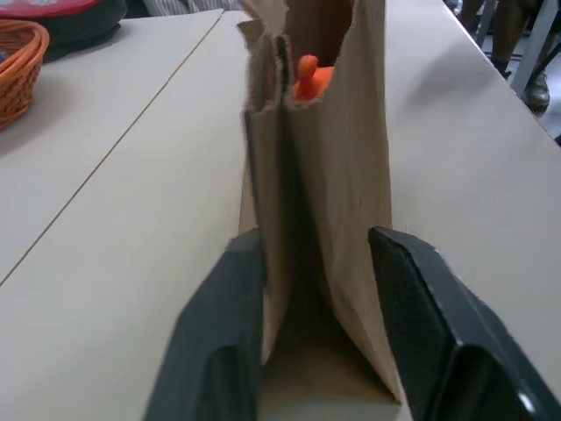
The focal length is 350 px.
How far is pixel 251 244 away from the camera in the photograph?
0.081m

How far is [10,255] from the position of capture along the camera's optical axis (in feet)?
0.816

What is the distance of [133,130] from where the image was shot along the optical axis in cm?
35.5

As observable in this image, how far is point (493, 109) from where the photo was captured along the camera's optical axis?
0.319 metres

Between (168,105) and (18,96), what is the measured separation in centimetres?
17.0

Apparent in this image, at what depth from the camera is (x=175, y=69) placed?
453 millimetres

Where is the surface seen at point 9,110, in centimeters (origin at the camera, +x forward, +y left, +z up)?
(38.2, 30.9, 11.4)

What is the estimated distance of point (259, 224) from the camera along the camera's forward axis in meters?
0.087

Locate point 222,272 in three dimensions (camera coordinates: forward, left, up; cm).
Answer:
(7.3, 1.3, -1.3)

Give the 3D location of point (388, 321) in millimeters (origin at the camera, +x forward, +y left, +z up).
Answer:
(86, -26, -27)

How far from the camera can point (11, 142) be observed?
1.181 ft

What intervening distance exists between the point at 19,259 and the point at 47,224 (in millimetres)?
33

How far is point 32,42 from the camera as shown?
384 millimetres

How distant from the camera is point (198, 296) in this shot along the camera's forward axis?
68mm

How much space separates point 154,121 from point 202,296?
1.107 feet
